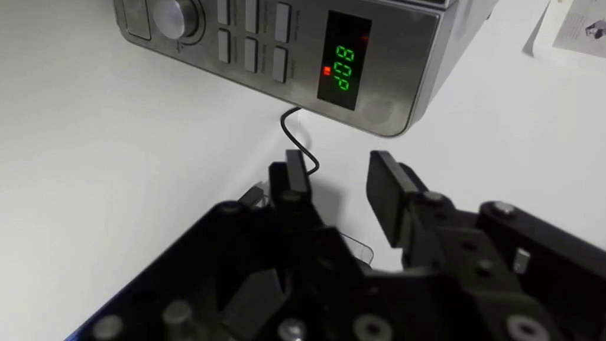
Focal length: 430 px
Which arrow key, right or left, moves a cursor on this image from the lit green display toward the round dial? Left.
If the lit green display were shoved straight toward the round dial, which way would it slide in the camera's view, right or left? Left.
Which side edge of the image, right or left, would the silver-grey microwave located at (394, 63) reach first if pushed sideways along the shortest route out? Right.
